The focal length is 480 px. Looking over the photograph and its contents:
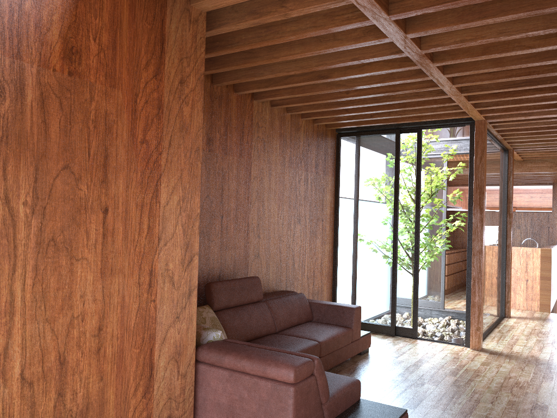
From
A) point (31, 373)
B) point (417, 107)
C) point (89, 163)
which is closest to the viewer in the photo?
point (31, 373)

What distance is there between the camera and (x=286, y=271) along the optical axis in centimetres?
481

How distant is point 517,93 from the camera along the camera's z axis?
393 cm

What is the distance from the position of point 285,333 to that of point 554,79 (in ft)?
9.25

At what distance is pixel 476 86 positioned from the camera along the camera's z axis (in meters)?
3.83

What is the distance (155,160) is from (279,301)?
225 centimetres

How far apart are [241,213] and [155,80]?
205cm

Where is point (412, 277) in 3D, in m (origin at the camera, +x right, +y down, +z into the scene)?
(1.37, 0.72, 5.24)

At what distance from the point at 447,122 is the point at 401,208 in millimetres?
1034

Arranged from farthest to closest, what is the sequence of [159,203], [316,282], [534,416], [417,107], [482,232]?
1. [316,282]
2. [482,232]
3. [417,107]
4. [534,416]
5. [159,203]

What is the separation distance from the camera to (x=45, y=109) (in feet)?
5.83

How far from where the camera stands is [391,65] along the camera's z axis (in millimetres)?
3334

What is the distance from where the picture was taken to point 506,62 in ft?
10.5

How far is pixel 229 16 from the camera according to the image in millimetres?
2668

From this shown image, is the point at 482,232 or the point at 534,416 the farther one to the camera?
the point at 482,232

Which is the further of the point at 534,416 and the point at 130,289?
the point at 534,416

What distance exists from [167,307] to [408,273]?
11.6 feet

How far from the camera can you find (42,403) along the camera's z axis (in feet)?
5.84

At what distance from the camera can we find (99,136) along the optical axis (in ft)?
6.47

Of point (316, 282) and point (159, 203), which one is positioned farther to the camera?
point (316, 282)

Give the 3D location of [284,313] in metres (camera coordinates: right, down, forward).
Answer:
(-0.01, 0.87, 4.12)

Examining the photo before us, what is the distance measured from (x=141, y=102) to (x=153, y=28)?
357mm

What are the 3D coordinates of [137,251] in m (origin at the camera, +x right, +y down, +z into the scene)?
(-0.66, 0.18, 2.14)
